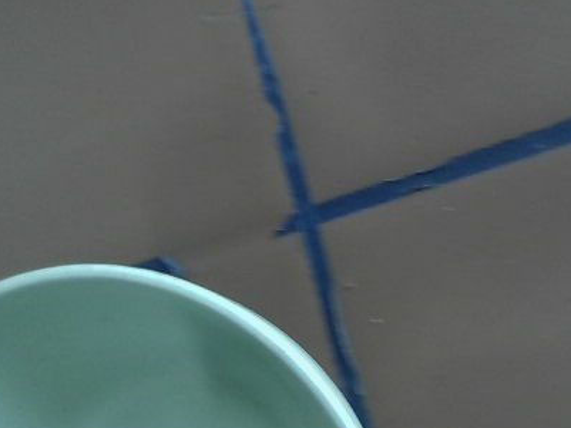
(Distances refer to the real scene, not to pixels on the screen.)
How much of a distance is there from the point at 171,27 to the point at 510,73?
0.186m

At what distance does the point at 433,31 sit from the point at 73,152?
223 mm

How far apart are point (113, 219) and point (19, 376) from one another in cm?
19.3

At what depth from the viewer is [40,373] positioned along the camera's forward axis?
196mm

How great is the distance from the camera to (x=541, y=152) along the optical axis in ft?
0.884

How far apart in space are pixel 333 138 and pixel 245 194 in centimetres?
5.6

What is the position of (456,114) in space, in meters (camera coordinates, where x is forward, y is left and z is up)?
(0.287, -0.076, 0.044)

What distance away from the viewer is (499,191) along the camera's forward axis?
278 mm

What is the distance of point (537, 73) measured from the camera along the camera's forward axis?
0.889 ft

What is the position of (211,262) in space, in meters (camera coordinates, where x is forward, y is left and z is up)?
(0.348, 0.038, -0.025)

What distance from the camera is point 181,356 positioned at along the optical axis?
196 mm

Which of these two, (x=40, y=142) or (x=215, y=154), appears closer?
(x=215, y=154)

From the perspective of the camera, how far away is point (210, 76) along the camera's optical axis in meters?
0.351

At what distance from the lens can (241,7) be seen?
343 mm

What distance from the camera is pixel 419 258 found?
0.294 m

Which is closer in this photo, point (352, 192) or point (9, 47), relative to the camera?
point (352, 192)

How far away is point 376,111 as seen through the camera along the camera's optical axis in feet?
1.002

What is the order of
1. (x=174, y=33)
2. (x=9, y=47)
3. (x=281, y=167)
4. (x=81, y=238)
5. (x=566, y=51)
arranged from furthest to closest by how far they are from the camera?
(x=9, y=47), (x=81, y=238), (x=174, y=33), (x=281, y=167), (x=566, y=51)

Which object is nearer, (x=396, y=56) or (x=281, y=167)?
(x=396, y=56)

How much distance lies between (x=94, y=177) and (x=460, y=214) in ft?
0.703

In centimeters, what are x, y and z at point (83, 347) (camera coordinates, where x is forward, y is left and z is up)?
(19.5, 5.8, -3.8)

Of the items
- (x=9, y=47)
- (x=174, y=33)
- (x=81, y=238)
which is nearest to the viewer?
(x=174, y=33)

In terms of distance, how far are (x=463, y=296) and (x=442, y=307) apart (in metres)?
0.011
